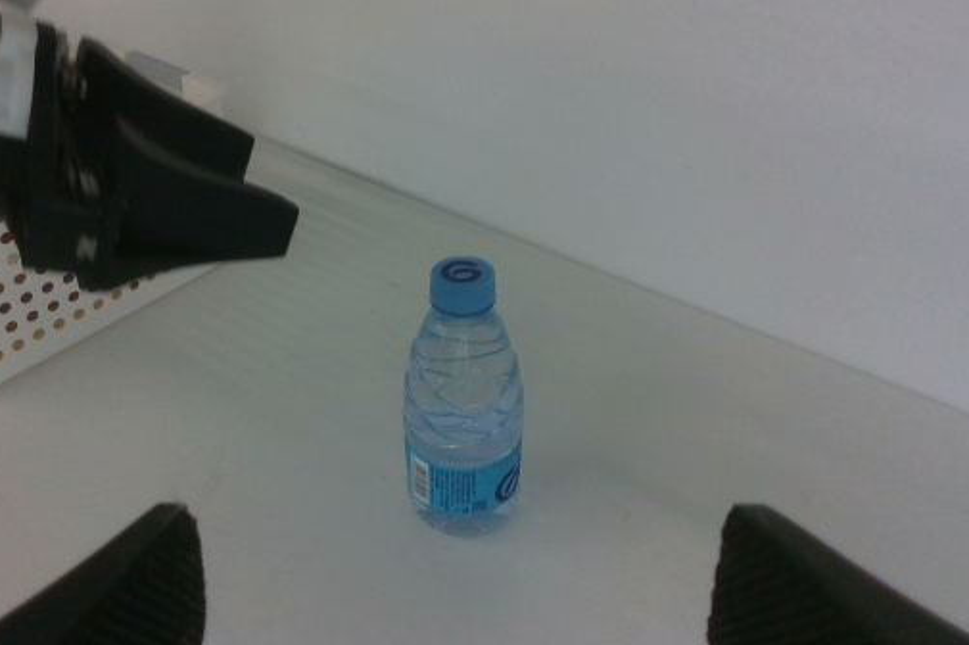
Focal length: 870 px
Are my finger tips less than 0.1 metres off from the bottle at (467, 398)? No.
